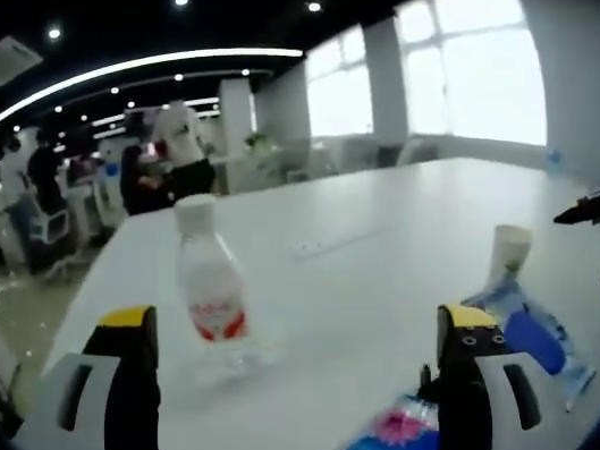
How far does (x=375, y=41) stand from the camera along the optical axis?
2402mm

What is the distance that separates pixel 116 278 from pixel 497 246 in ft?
2.13

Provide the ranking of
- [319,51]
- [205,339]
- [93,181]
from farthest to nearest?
1. [319,51]
2. [93,181]
3. [205,339]

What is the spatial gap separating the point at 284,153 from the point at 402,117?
1597mm

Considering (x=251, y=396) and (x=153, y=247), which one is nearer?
(x=251, y=396)

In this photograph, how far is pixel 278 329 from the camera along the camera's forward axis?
26.5 centimetres

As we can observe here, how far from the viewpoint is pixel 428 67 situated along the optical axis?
77.85 inches

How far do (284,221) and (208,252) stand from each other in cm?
45.4

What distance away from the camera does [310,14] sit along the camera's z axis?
2.59 meters

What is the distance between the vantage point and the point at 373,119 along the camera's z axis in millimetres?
2982

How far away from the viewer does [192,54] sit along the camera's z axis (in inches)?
107.68

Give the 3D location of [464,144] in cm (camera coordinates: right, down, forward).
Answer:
(169.3, -78.5, 194.7)

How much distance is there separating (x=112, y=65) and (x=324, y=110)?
3.79 m

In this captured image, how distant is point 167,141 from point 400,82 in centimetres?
275.8

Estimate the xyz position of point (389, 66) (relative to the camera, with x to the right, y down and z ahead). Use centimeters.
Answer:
(115.1, -197.3, 240.6)

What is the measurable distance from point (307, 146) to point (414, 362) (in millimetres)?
2991

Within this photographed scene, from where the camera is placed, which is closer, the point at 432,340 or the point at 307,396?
the point at 307,396

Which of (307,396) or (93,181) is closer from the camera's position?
(307,396)

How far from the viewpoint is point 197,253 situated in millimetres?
155

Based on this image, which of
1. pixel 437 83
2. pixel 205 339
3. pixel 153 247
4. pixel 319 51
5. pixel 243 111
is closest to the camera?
pixel 205 339

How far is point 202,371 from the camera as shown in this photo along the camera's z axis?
0.664 ft

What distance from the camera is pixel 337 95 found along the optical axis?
3.48m

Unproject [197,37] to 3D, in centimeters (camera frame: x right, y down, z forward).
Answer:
(-161.6, -291.7, 269.4)
